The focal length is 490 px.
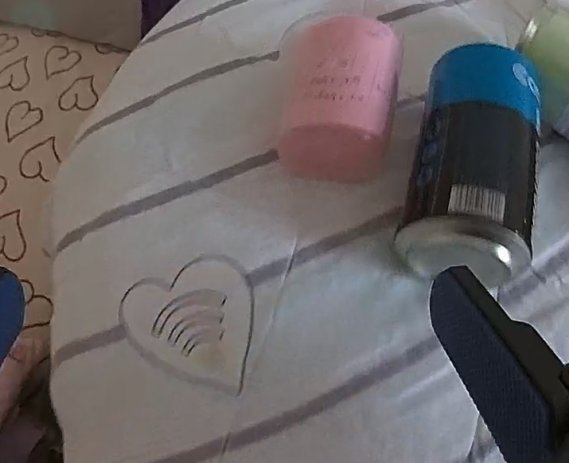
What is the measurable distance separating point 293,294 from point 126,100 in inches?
6.20

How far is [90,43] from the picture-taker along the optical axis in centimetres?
87.0

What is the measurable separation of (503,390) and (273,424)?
0.140 meters

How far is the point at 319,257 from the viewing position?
23.9cm

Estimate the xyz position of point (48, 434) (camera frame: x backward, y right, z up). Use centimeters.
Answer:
(-57.3, -30.2, -29.1)

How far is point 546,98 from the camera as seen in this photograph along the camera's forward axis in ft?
0.798

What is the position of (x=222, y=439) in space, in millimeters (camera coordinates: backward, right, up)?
(-203, -24, -93)

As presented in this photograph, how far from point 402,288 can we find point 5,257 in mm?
664

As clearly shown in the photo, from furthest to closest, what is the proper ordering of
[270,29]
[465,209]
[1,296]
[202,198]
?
[270,29]
[202,198]
[465,209]
[1,296]

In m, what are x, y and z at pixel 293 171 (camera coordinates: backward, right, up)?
(-0.258, 0.005, 0.031)

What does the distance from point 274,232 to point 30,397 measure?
0.534 metres

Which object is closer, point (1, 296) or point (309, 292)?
point (1, 296)

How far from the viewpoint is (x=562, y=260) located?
0.783 feet

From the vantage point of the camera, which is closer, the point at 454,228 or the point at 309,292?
the point at 454,228

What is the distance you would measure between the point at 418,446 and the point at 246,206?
0.146 meters

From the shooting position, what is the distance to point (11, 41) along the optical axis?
34.47 inches

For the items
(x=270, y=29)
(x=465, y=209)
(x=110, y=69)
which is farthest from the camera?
(x=110, y=69)

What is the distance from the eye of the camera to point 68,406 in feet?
0.722

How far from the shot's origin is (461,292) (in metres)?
0.104

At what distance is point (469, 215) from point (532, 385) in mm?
120

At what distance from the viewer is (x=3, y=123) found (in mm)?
787

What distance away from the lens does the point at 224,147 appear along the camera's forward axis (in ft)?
0.869
